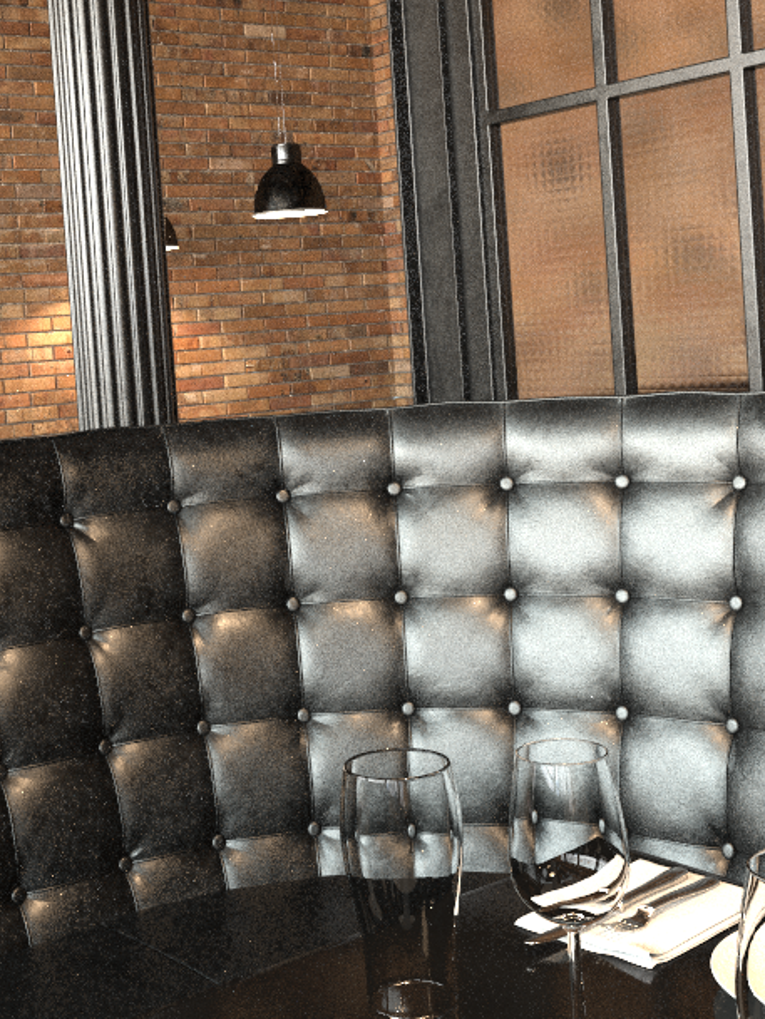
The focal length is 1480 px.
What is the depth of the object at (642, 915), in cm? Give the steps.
Opposite edges: (516, 925), (742, 888)
Actual size ≈ 21.9 cm
Size in the image = sqrt((742 - 516)^2 + (925 - 888)^2) = 229 px
Depth = focal length * actual size / size in the image = 1480 * 21.9 / 229 = 141.5 cm
